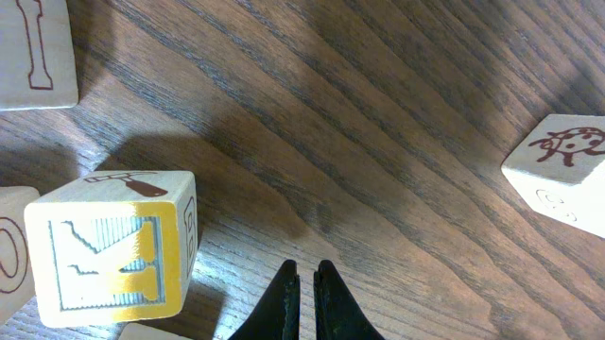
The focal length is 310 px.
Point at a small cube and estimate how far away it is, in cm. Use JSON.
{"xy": [553, 168], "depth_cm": 10.2}
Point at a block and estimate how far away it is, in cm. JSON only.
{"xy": [112, 225], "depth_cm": 6.6}
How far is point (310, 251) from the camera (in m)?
0.111
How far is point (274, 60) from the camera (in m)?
0.094
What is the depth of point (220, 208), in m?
0.101
